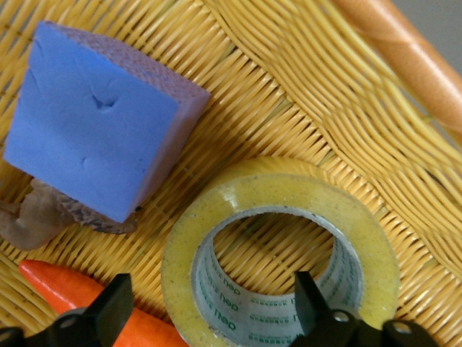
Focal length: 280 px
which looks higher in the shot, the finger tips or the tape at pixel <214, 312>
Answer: The finger tips are higher in the shot.
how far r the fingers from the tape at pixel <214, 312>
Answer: Distance from the claw tips to the tape at pixel <214, 312> is estimated at 2 centimetres.
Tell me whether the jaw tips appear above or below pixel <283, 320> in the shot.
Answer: In the shot, the jaw tips are above pixel <283, 320>.
